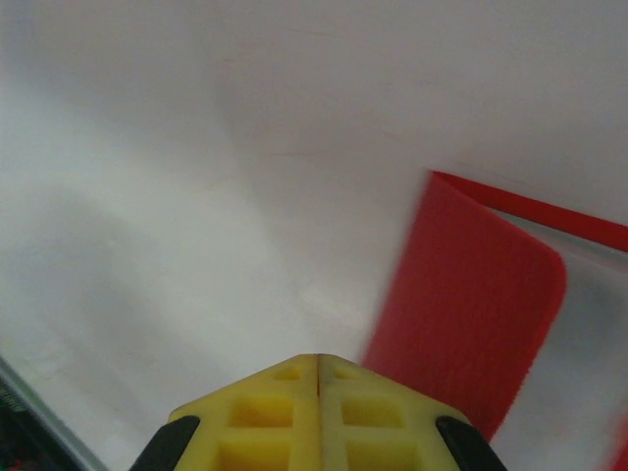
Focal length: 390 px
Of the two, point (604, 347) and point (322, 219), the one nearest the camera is point (604, 347).
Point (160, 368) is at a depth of 220 millimetres.
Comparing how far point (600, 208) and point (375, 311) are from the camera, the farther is point (375, 311).
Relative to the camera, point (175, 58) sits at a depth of 178 millimetres.
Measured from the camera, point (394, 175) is 136 millimetres away.
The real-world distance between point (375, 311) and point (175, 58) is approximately 145 millimetres.
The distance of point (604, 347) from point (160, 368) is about 209 millimetres.
